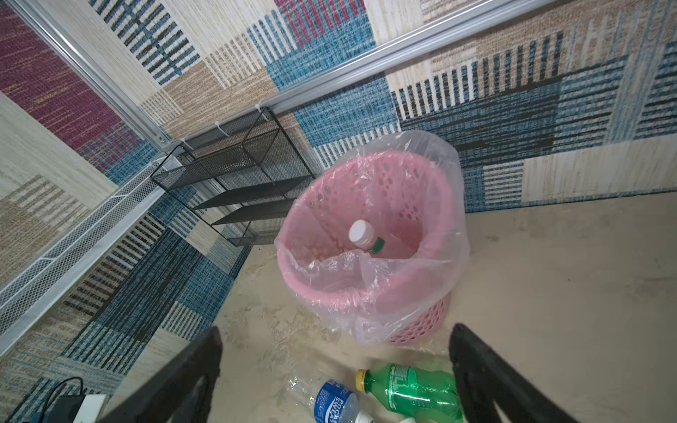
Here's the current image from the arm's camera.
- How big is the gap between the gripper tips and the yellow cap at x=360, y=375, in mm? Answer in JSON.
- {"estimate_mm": 376}
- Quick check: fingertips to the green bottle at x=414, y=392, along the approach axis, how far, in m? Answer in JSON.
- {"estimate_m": 0.134}
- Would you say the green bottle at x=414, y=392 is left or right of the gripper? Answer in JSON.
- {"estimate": "right"}
